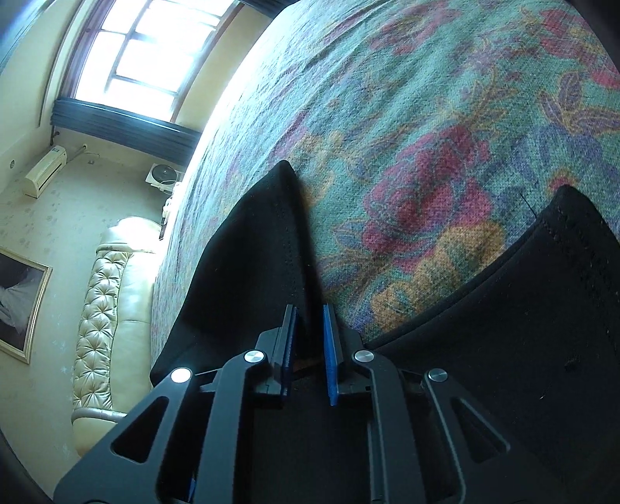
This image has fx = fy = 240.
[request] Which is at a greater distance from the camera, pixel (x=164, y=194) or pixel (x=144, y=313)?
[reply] pixel (x=164, y=194)
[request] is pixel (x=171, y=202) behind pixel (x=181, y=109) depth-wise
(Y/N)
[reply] N
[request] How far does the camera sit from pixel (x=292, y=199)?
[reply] about 0.17 m
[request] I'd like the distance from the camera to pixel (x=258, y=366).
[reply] about 0.07 m
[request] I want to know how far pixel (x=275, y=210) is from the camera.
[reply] about 0.18 m
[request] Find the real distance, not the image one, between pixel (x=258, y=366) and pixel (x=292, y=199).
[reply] about 0.12 m
